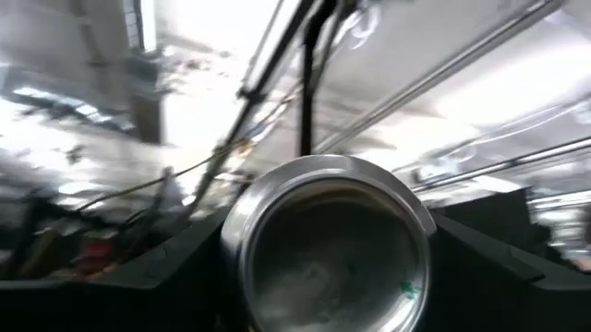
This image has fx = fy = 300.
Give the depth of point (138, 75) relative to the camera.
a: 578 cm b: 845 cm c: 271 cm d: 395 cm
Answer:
c
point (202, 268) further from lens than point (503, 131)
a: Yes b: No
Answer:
b
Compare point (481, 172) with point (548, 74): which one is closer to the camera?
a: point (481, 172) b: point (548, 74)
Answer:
b
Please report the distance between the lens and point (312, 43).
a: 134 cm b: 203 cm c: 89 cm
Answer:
c
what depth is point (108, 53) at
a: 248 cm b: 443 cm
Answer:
a
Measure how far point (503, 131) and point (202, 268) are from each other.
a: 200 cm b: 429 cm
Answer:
b
